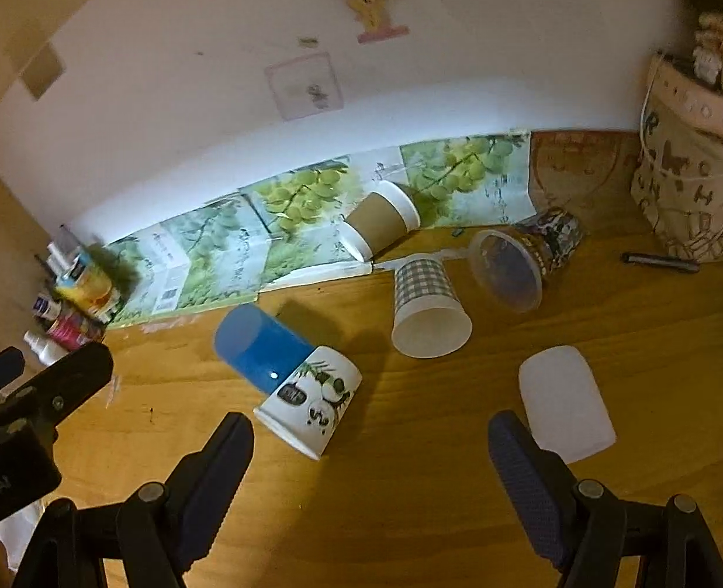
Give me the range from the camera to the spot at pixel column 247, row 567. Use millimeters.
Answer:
256 mm
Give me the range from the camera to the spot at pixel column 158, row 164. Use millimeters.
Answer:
401 mm
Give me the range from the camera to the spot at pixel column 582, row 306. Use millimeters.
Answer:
322 mm
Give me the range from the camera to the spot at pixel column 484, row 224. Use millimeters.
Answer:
421 mm
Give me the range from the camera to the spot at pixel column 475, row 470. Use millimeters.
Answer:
265 mm
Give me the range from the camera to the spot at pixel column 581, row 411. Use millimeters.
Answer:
218 mm
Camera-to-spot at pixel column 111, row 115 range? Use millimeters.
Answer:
332 mm
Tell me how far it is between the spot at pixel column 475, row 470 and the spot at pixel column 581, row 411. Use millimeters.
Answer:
102 mm
